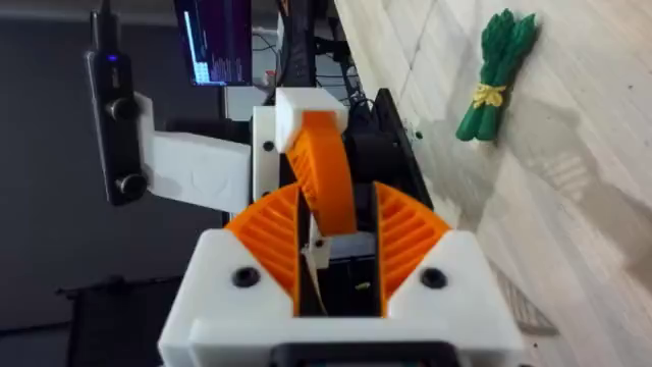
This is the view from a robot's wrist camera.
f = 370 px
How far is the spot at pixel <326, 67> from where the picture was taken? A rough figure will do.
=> Roughly 2.3 metres.
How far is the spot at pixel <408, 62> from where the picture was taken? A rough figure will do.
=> Roughly 0.5 metres.
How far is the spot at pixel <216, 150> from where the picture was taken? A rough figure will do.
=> Roughly 0.3 metres.
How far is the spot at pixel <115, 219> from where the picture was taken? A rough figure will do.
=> Roughly 1.9 metres.
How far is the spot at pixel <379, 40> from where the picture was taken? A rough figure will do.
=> Roughly 0.5 metres.
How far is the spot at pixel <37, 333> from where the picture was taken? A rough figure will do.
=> Roughly 1.7 metres.
